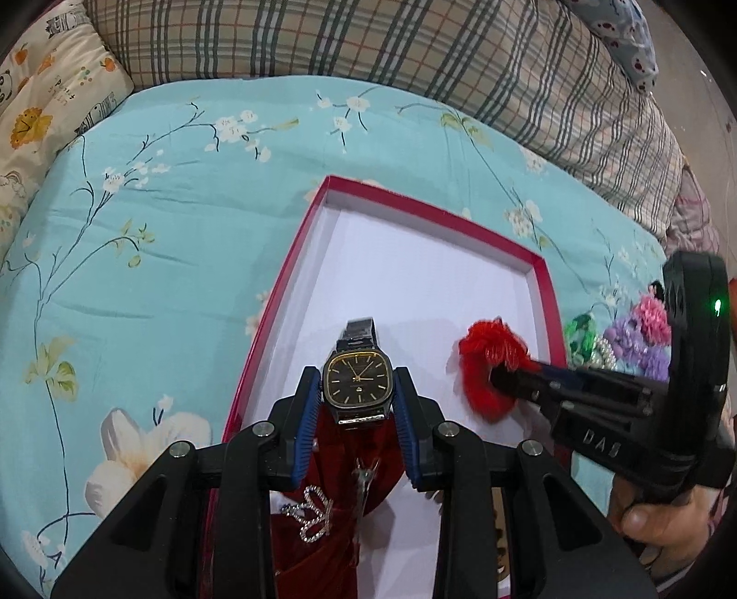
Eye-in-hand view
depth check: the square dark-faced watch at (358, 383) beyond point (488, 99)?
no
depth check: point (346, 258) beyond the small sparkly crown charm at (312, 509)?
yes
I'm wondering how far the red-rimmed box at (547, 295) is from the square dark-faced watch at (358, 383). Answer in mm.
Best guess: 196 millimetres.
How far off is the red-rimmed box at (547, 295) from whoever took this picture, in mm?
206 millimetres.
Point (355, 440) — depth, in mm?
Estimated at 120 millimetres.
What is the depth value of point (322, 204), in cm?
Maybe 21 centimetres.
